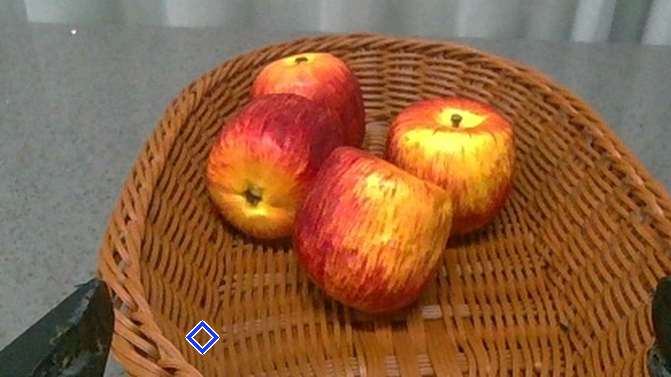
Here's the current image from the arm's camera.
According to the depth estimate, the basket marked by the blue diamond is 10 in from the camera.
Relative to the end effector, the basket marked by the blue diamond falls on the left.
